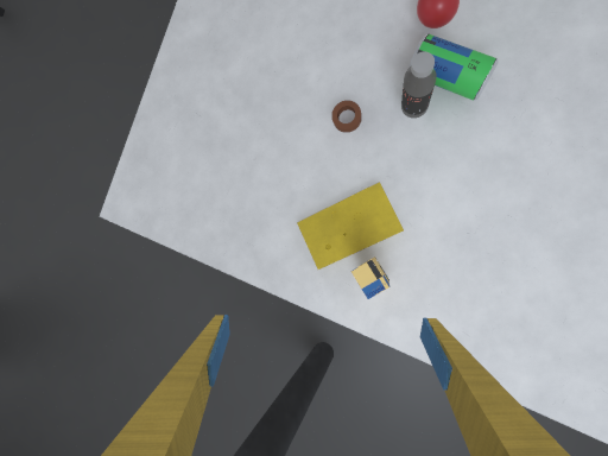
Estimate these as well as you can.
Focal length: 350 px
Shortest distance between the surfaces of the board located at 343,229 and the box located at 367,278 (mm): 20 mm
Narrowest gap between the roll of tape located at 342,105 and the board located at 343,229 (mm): 108 mm
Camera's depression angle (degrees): 76 deg
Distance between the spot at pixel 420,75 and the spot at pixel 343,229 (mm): 269 mm
